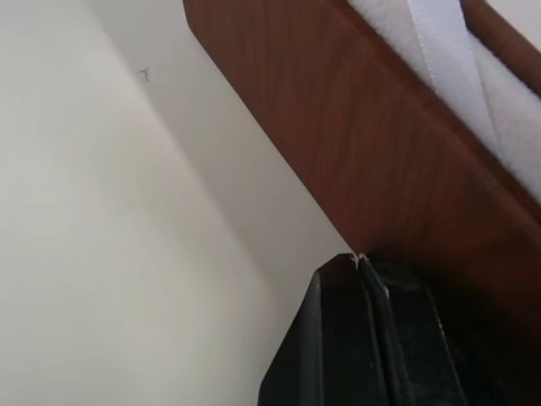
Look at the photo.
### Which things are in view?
In view are a brown wood-grain object, a white ribbon, white fluffy material, a pale surface with a small dark mark, and part of a black gripper.

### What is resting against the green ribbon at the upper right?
The ribbon is white, not green; it lies against white fabric.

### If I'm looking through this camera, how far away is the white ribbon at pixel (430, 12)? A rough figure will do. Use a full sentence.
In this image, the depth of the white ribbon at pixel (430, 12) is roughly 2 inches.

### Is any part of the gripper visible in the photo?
Yes, part of the gripper is visible at the bottom edge.

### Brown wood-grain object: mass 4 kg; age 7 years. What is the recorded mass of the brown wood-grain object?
4 kg

